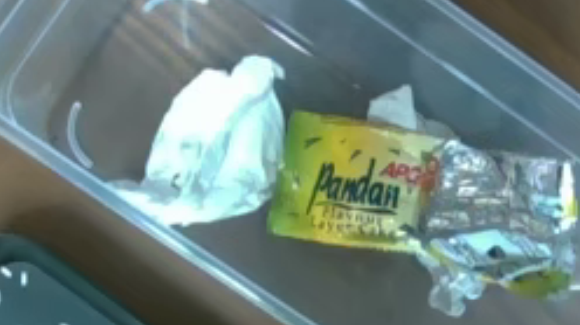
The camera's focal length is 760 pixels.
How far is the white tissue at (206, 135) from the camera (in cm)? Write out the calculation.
True span ≈ 5.6 cm
Endpoints: (170, 109), (274, 184)
Span in pixels = √((274 - 170)² + (184 - 109)²) = 128 px
Depth = focal length · true span / span in pixels = 760 · 5.6 / 128 = 33.2 cm
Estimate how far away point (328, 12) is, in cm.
33.4
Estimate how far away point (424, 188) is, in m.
0.323
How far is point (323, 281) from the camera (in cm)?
36.9
